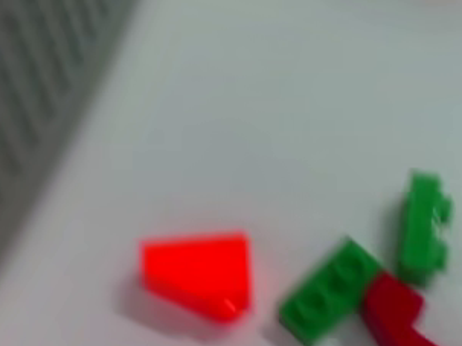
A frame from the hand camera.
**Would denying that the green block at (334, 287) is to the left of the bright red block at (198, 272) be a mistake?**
No.

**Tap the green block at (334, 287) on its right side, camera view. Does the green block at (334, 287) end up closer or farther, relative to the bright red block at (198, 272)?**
Closer.

